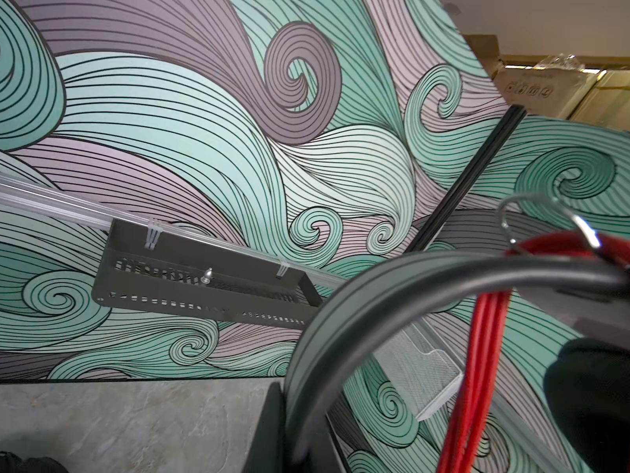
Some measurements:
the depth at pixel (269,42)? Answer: 41.9 centimetres
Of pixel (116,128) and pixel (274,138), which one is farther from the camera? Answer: pixel (274,138)
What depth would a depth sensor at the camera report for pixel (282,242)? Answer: 61.6 centimetres
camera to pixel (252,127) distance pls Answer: 46.6 centimetres
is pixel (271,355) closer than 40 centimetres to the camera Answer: no
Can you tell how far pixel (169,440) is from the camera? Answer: 53.2 centimetres
